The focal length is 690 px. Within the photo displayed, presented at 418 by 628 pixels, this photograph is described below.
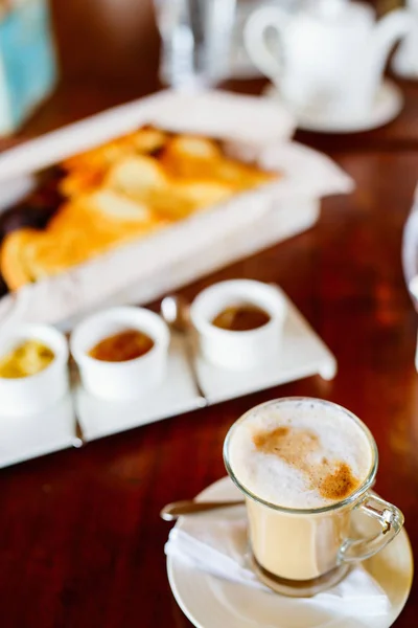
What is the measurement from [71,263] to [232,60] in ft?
2.18

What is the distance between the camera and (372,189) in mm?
881

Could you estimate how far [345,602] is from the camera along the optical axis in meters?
0.44

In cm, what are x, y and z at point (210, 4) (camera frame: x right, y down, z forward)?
(0, -55, 122)

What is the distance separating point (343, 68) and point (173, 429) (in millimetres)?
646

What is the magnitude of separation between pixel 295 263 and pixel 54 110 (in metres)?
0.54

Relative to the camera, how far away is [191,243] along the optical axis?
0.75 metres

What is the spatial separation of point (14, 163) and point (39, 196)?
0.08 metres

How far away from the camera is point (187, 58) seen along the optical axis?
122 centimetres

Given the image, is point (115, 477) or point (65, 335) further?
point (65, 335)

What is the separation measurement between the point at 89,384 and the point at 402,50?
0.90 m

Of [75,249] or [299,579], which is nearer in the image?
[299,579]

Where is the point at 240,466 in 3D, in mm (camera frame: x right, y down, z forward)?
(21, 98, 445)

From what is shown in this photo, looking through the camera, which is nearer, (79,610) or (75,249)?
(79,610)

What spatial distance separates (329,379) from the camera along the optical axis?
0.62 meters

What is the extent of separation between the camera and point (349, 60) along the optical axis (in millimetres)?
979

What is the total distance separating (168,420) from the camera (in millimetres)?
585

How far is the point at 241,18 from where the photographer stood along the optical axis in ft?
4.18

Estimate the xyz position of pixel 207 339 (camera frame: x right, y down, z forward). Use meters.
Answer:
(0.00, 0.02, 0.61)

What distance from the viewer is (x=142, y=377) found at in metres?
0.58

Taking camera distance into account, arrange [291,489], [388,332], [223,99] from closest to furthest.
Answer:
[291,489] < [388,332] < [223,99]

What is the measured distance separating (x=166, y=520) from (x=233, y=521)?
0.05 m

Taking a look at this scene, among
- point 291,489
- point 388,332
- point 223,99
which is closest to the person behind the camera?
point 291,489
